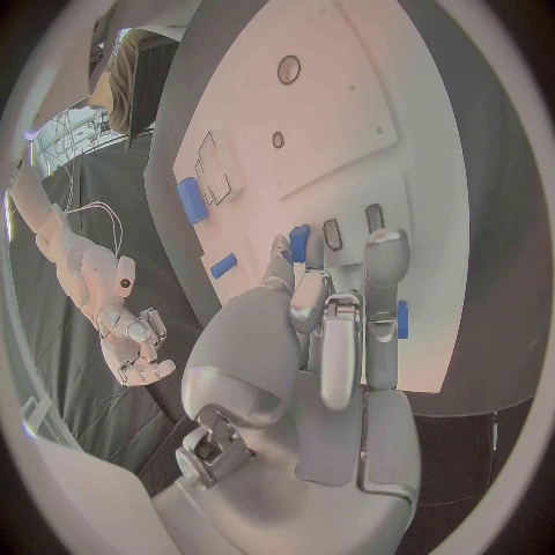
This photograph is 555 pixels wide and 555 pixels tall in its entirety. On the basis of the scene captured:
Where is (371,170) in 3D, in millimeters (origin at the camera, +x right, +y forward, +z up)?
(68, 94, 64)

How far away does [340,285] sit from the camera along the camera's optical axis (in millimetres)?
151

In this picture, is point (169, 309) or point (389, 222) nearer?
point (389, 222)

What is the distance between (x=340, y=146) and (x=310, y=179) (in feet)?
0.11

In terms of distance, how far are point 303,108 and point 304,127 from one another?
0.01 meters

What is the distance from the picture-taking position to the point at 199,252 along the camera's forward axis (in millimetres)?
332

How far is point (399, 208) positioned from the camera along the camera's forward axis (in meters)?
0.09

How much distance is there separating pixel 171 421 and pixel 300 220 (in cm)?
132.4

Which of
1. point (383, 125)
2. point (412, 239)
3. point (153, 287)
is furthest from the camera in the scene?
point (153, 287)

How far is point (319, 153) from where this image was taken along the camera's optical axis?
106 millimetres

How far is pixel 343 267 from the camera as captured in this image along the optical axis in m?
0.14

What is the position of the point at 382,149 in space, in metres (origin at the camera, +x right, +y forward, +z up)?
(0.070, 0.081, 0.070)

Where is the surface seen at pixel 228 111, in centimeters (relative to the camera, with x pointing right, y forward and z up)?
(-5.9, 13.8, 15.4)

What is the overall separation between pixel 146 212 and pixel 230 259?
94.7 cm

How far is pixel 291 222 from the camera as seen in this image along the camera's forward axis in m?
0.15

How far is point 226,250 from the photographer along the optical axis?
9.15 inches

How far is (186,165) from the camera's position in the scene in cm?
22.6

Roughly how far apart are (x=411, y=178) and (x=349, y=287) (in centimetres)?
9.5

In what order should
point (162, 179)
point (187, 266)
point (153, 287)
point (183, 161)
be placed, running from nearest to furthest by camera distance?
point (183, 161) → point (162, 179) → point (187, 266) → point (153, 287)

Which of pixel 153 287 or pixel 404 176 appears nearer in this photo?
pixel 404 176

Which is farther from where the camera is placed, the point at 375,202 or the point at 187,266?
the point at 187,266

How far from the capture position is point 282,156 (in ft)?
0.41

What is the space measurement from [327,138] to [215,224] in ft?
0.66
